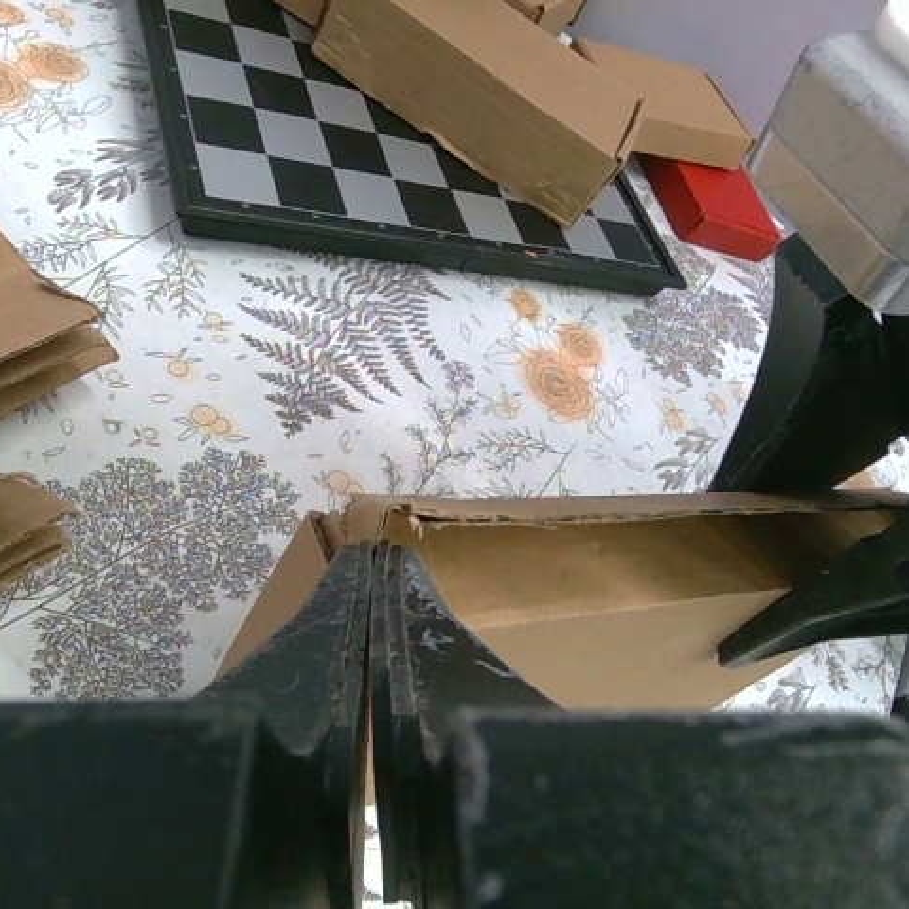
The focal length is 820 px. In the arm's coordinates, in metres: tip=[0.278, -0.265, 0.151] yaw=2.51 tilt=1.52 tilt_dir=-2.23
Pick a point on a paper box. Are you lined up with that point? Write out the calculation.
Paper box: at (605, 588)
Going straight down, the gripper lands at: (201, 772)
Error right in the image ≈ 0.058 m
Error up in the image ≈ 0.013 m
Image right, in the arm's axes = (cos(yaw), sin(yaw)) = (cos(2.51), sin(2.51)) = (-0.807, 0.590)
Image up, in the arm's axes = (-sin(yaw), cos(yaw)) = (-0.590, -0.807)
Move = error right · image right + error up · image up = 0.058 · (-0.807, 0.590) + 0.013 · (-0.590, -0.807) = (-0.054, 0.024) m
Goal = tip + move = (0.278, -0.265) + (-0.054, 0.024) = (0.224, -0.241) m
Length of the move = √((-0.054)² + 0.024²) = 0.059 m
Lined up (within 0.02 m)? 0.059 ≥ 0.02, so no
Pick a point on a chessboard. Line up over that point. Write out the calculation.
Chessboard: at (303, 171)
Going straight down, the gripper lands at: (201, 772)
Error right in the image ≈ 0.004 m
Error up in the image ≈ 0.282 m
Image right, in the arm's axes = (cos(yaw), sin(yaw)) = (cos(2.51), sin(2.51)) = (-0.807, 0.590)
Image up, in the arm's axes = (-sin(yaw), cos(yaw)) = (-0.590, -0.807)
Move = error right · image right + error up · image up = 0.004 · (-0.807, 0.590) + 0.282 · (-0.590, -0.807) = (-0.170, -0.225) m
Goal = tip + move = (0.278, -0.265) + (-0.170, -0.225) = (0.108, -0.490) m
Length of the move = √((-0.170)² + (-0.225)²) = 0.282 m
Lined up before the move (within 0.02 m)? 0.282 ≥ 0.02, so no
